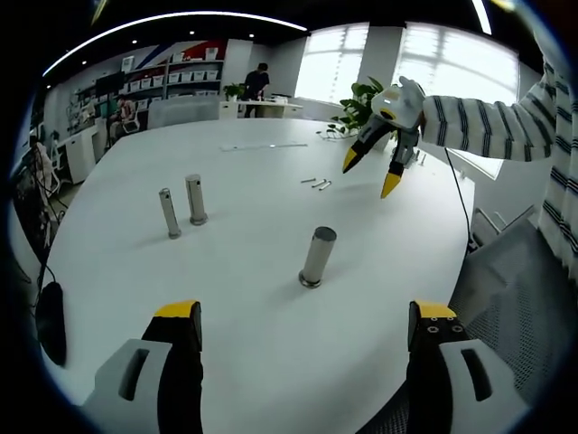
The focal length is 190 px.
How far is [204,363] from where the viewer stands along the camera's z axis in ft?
0.342

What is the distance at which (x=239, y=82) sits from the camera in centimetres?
379.7

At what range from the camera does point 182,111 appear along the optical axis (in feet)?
2.508

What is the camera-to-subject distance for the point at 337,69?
2576 mm

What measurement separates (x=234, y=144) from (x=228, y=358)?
54.9cm

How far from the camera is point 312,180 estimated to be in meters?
0.393

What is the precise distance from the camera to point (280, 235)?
24.3 centimetres

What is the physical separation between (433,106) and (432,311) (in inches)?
12.74

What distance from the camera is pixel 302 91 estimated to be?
3380 mm

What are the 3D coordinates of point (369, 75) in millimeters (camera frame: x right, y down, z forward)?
(1010, -2162, 2103)

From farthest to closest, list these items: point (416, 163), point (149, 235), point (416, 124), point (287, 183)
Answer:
1. point (416, 163)
2. point (287, 183)
3. point (416, 124)
4. point (149, 235)

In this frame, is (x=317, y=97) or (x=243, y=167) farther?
(x=317, y=97)

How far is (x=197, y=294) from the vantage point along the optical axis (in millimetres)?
153

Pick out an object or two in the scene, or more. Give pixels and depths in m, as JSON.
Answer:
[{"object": "lone pin", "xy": [316, 258], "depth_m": 0.166}, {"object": "potted plant", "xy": [361, 99], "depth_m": 0.781}]

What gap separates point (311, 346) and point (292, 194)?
24.7cm

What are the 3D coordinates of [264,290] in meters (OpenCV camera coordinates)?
(-0.037, 0.068, 0.175)

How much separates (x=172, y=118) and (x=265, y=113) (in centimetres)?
285.0
